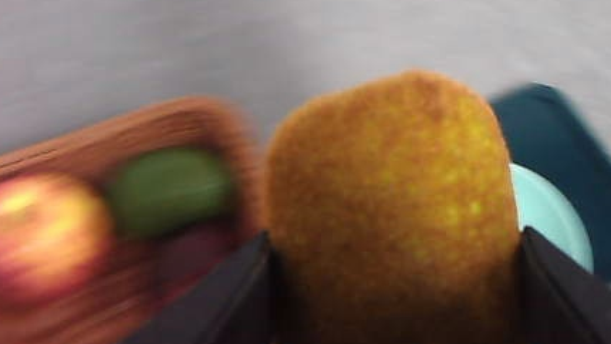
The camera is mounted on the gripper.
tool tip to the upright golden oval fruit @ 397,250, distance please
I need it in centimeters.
1.9
